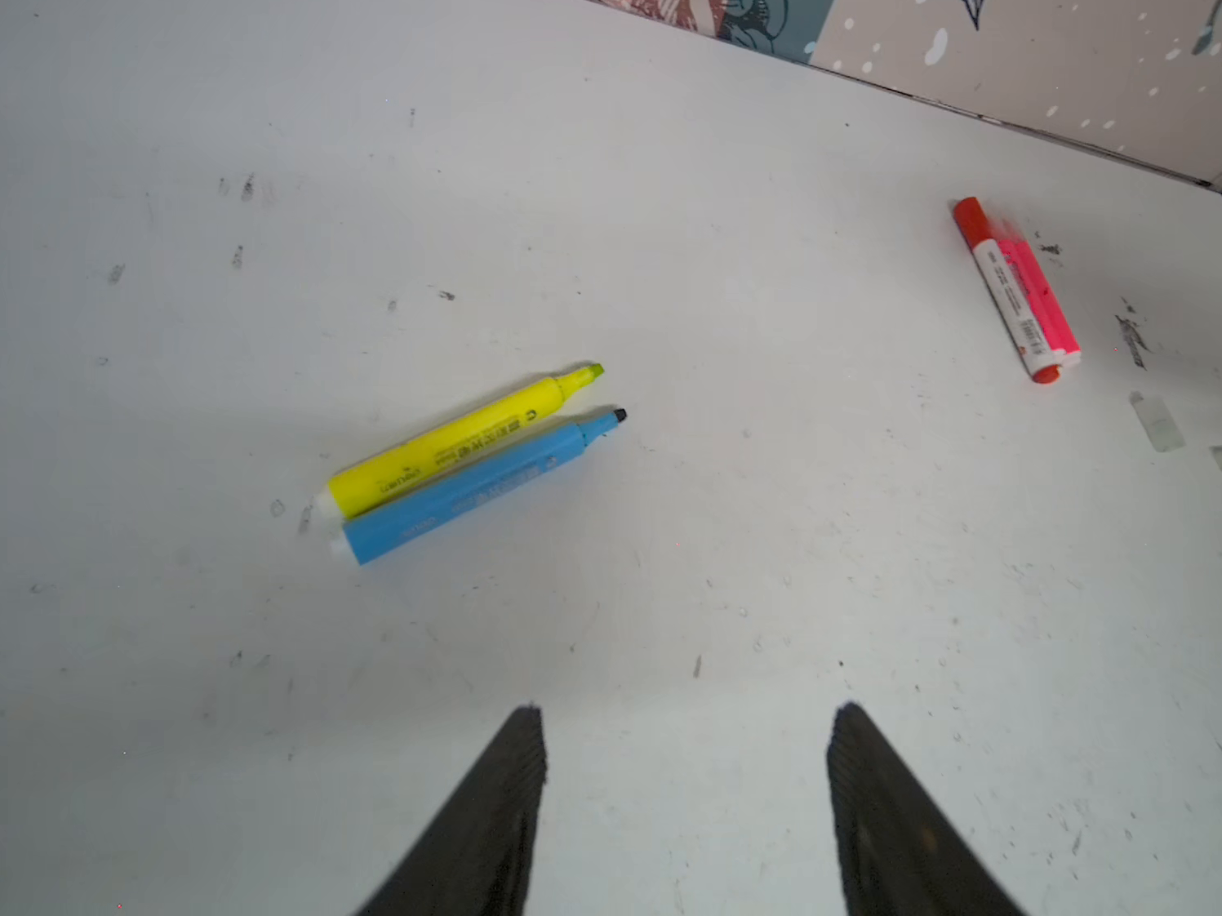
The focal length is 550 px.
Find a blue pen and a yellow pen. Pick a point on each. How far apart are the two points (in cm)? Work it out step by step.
Blue pen: pixel (395, 522), depth: about 20.1 cm
Yellow pen: pixel (401, 469), depth: about 21.0 cm
Gap in the image plane: about 1.8 cm
Depth gap = 21.0 - 20.1 = 0.9 cm
Distance = sqrt(gap in the image plane^2 + depth gap^2) = sqrt(1.8^2 + 0.9^2) = 2.0 cm
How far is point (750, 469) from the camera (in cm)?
27.2
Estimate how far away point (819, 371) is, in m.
0.314
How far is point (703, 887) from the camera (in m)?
0.194
